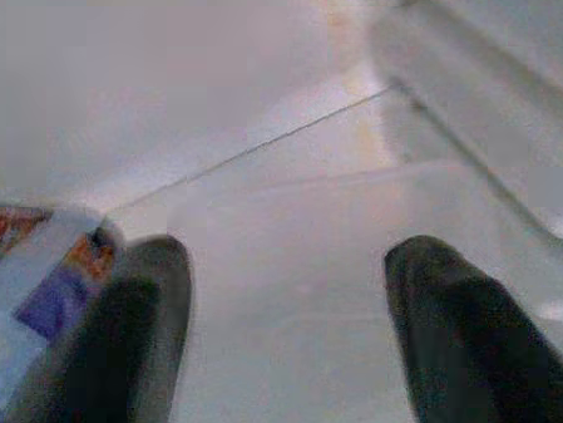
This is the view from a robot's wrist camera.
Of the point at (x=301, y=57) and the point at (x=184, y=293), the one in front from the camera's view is the point at (x=184, y=293).
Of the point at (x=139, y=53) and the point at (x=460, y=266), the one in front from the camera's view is the point at (x=460, y=266).
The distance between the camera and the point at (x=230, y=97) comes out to 252 mm.
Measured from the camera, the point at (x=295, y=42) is 243 mm away.
